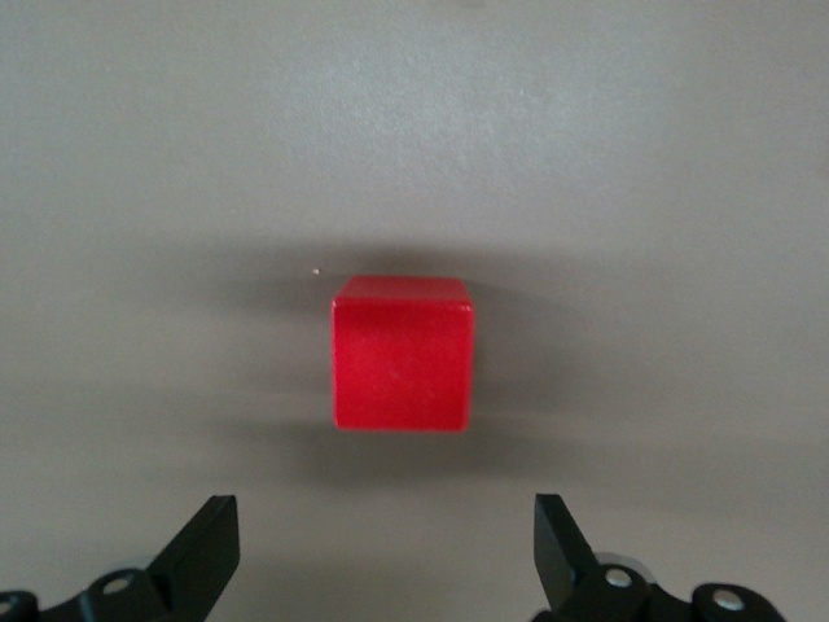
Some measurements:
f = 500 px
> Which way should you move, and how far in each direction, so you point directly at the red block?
Right by 5 millimetres and up by 57 millimetres.
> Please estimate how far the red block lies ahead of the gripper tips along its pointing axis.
15 millimetres.
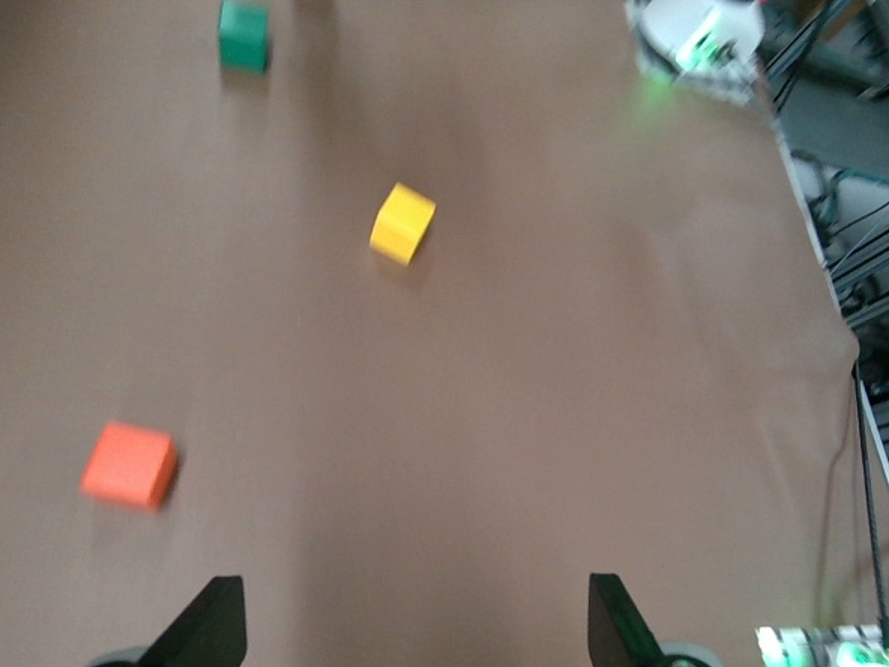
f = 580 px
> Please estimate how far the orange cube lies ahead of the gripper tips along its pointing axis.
281 millimetres.
